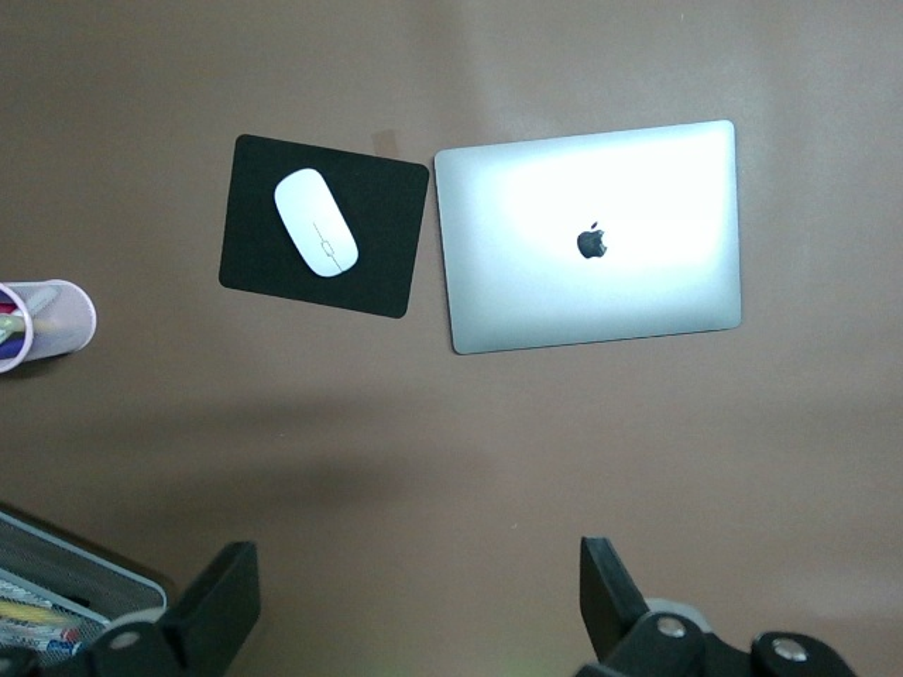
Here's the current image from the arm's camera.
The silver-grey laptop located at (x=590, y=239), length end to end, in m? approximately 0.302 metres
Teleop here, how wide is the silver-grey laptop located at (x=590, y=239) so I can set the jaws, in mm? approximately 211 millimetres
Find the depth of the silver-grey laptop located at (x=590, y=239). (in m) approximately 0.563 metres
